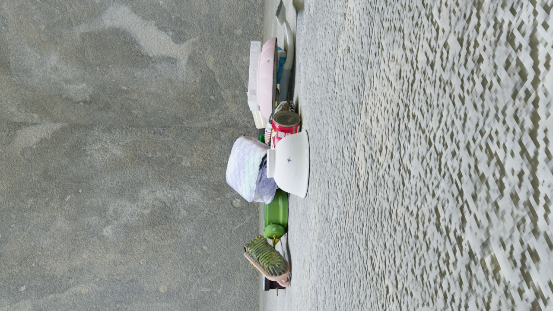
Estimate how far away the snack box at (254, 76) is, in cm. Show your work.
Opposite edges: (255, 40), (253, 111)
Actual span parallel to the image plane ≈ 17.8 cm
Span in the image = √((255 − 253)² + (111 − 40)²) = 71 px
Focal length ≈ 400 px
Distance = focal length × actual span ÷ span in the image = 400 × 17.8 ÷ 71 = 100.3 cm
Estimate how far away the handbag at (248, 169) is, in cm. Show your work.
Opposite edges: (249, 136), (249, 202)
Actual span parallel to the image plane ≈ 16.0 cm
Span in the image = 202 − 136 = 66 px
Distance = focal length × actual span ÷ span in the image = 400 × 16.0 ÷ 66 = 97.0 cm
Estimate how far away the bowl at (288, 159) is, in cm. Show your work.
Opposite edges: (303, 129), (301, 197)
Actual span parallel to the image plane ≈ 11.7 cm
Span in the image = √((303 − 301)² + (197 − 129)²) = 68 px
Distance = focal length × actual span ÷ span in the image = 400 × 11.7 ÷ 68 = 68.8 cm
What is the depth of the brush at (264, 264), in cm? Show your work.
Opposite edges: (247, 243), (288, 286)
Actual span parallel to the image plane ≈ 13.6 cm
Span in the image = √((288 − 247)² + (286 − 243)²) = 59 px
Distance = focal length × actual span ÷ span in the image = 400 × 13.6 ÷ 59 = 92.2 cm
